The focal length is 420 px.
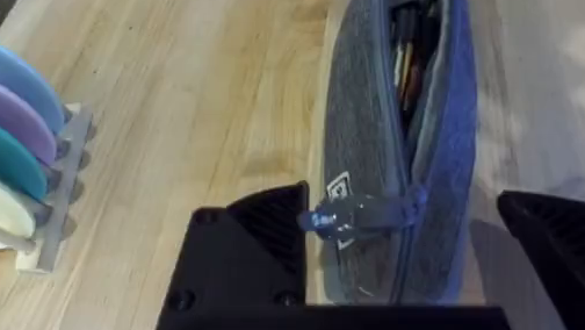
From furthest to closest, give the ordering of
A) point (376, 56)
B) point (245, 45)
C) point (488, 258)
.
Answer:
point (245, 45) → point (488, 258) → point (376, 56)

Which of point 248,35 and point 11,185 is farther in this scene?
point 248,35

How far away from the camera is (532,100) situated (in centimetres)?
28.7

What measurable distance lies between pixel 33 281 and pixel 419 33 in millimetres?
304

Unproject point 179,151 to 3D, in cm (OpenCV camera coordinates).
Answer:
(-8.3, -1.0, 31.4)

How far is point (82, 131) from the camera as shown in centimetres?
33.1

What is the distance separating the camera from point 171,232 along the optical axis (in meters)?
0.284

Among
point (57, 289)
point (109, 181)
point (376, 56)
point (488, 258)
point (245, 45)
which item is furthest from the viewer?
point (245, 45)

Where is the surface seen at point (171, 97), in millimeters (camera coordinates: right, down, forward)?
(-96, -54, 341)

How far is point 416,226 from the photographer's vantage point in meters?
0.189

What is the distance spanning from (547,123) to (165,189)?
0.265 meters

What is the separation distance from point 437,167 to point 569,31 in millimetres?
220

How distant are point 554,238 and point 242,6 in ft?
1.026

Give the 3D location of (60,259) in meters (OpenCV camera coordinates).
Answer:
(-0.153, 0.062, 0.288)

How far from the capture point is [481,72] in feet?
1.000

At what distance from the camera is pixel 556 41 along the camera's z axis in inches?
12.12

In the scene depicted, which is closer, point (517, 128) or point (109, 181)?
point (517, 128)

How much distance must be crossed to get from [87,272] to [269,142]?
0.146 m

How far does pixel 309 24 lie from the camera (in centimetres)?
35.6

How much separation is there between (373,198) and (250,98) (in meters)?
0.166

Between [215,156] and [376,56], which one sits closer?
[376,56]

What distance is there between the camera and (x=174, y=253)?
0.906 ft

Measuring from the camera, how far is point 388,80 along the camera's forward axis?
204 millimetres
